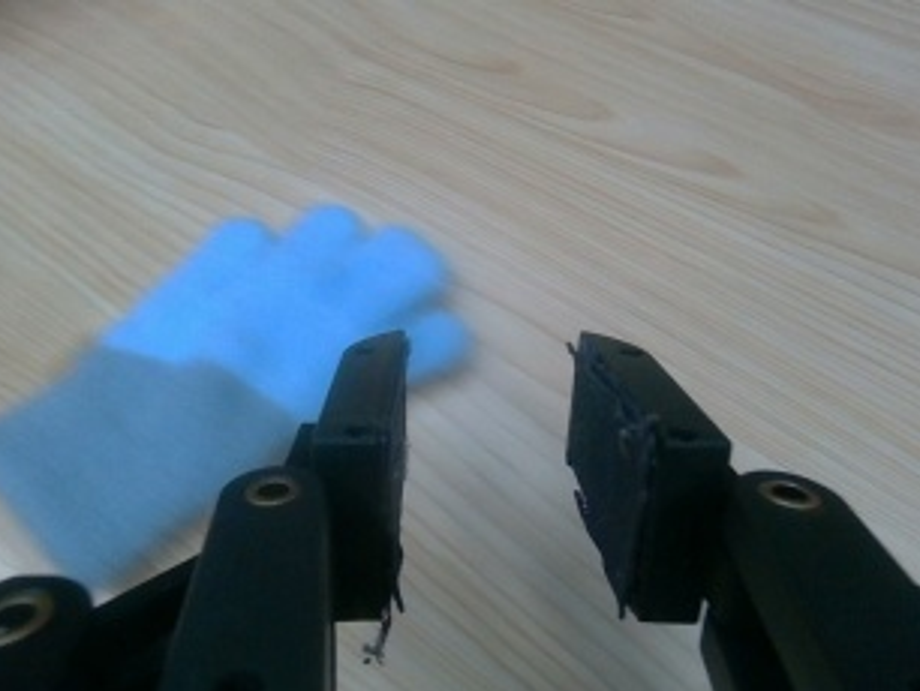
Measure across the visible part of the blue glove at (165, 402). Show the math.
Real size: about 12.6 cm
Edges: (10, 500), (423, 242)
Size in pixels = sqrt((423 - 10)^2 + (500 - 242)^2) = 487 px
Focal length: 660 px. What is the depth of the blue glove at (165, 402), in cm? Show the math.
Distance from the camera = focal length * real size / size in pixels = 660 * 12.6 / 487 = 17.1 cm
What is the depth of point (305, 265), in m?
0.194
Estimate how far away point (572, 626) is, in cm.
15.3
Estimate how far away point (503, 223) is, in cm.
21.6
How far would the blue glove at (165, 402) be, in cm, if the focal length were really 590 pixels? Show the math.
Distance from the camera = focal length * real size / size in pixels = 590 * 12.6 / 487 = 15.3 cm
